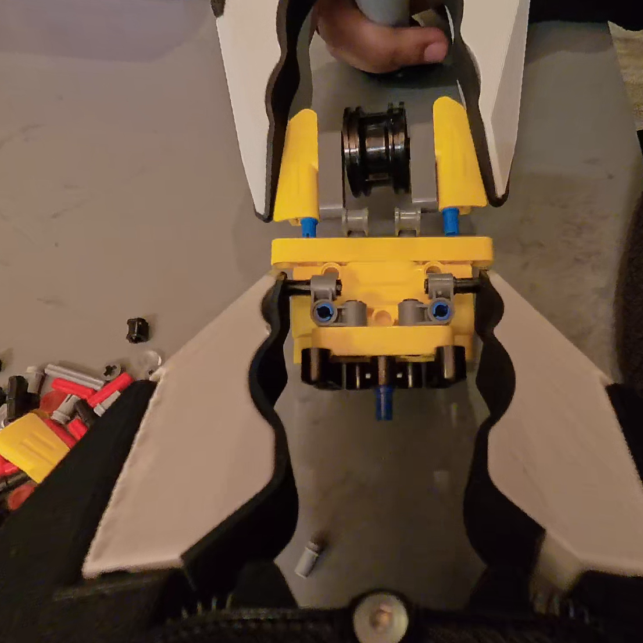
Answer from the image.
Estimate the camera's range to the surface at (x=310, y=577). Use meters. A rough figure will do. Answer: 0.15
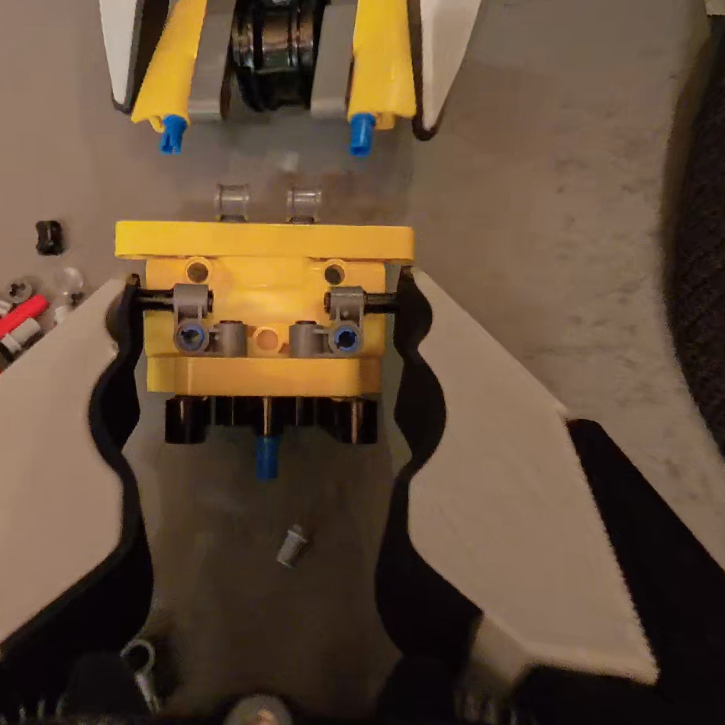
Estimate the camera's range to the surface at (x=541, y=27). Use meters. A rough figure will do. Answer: 0.24
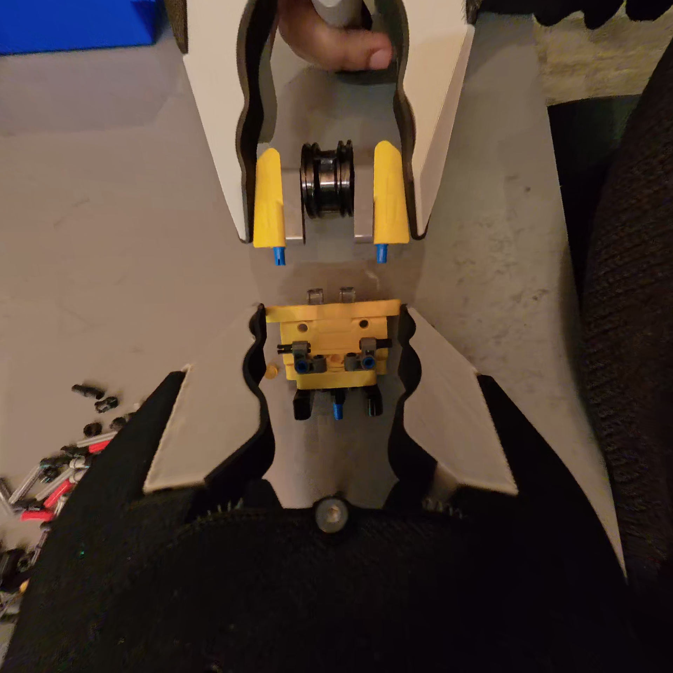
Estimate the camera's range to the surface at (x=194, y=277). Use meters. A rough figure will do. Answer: 0.18
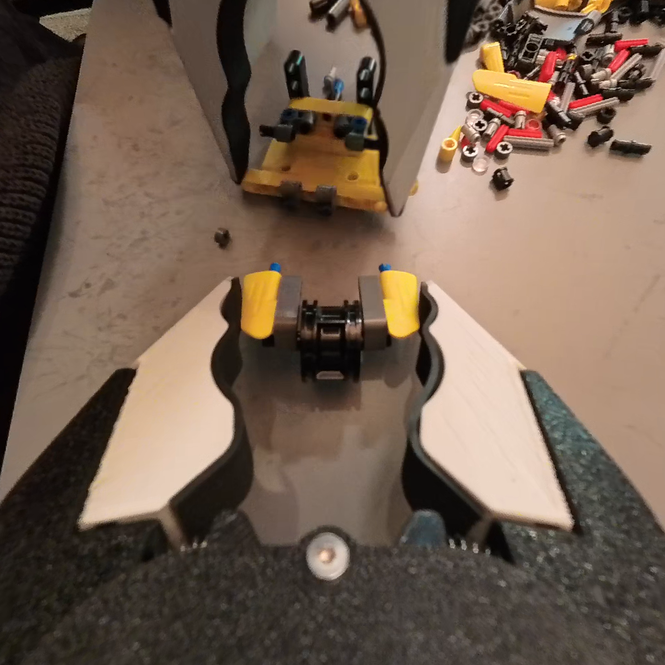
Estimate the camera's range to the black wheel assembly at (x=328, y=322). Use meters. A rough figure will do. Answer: 0.13
